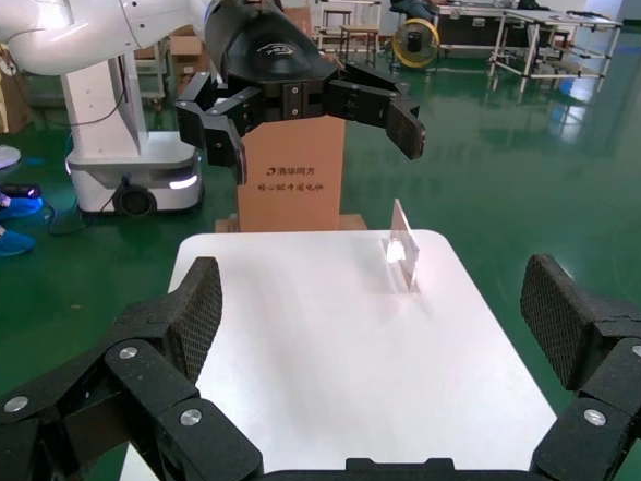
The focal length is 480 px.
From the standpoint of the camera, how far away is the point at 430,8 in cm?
489.4

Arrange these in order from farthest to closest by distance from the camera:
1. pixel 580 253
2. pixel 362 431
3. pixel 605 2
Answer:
pixel 605 2 → pixel 580 253 → pixel 362 431

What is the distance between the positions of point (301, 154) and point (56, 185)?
189.1 centimetres

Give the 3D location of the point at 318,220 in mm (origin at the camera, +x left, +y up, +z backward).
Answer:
(4, 77, -1900)

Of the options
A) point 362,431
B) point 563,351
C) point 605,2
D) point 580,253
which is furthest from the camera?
point 605,2

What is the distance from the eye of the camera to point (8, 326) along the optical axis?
74.79 inches

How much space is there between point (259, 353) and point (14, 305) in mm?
1702

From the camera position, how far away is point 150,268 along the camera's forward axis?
2.200m

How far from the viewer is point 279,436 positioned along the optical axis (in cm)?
63.7

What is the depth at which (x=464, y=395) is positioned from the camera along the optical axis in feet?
2.191

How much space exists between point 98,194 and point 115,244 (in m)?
0.365

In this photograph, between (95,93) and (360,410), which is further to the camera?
(95,93)

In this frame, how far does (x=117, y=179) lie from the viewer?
2.550 m

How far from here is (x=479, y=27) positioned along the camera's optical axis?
5.305 m

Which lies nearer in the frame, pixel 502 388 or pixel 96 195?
pixel 502 388

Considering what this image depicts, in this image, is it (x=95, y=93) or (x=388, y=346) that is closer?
(x=388, y=346)

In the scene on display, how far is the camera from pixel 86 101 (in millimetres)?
2371

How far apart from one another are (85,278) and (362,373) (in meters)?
1.822

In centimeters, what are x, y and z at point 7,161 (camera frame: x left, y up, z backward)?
(196.1, 49.1, -306.5)

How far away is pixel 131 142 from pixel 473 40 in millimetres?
4336

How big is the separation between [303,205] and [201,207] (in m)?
1.032

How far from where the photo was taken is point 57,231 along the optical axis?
8.115 feet

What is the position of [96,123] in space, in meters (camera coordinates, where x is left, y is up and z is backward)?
(1.119, 0.584, -2.437)
